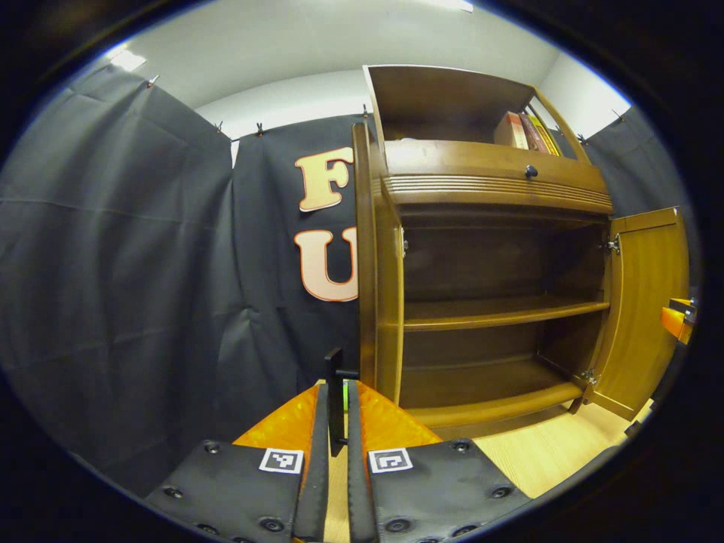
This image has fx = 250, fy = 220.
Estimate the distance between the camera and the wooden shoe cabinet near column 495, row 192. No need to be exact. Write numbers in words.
Thirty-seven centimetres
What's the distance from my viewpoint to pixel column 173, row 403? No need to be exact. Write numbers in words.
Forty-seven centimetres
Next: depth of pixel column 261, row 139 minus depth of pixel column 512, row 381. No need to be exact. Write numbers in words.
Forty-four centimetres
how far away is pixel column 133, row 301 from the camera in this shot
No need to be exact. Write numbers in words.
Forty-four centimetres
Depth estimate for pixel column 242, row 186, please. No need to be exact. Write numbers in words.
Ninety-six centimetres
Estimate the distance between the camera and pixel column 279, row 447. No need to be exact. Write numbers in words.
Six centimetres
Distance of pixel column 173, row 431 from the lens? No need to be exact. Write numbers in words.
Forty-two centimetres
